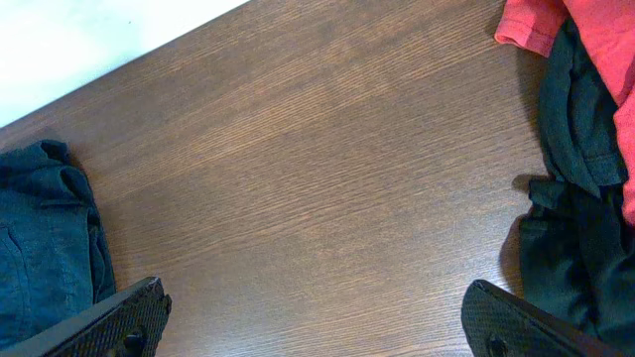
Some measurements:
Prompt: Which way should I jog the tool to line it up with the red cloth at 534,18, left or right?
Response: Right for the red cloth at 534,18.

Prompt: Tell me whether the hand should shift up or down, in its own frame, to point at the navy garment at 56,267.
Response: You'd move down.

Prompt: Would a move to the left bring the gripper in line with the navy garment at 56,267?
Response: Yes.

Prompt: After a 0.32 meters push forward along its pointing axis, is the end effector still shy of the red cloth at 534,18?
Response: No.

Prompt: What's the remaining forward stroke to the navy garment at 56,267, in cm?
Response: Approx. 22.0 centimeters.

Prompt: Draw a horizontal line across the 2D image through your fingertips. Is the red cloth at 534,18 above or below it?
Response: The red cloth at 534,18 appears above the fingertips in the 2D image.

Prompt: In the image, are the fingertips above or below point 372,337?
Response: The fingertips appear above point 372,337 in the image.

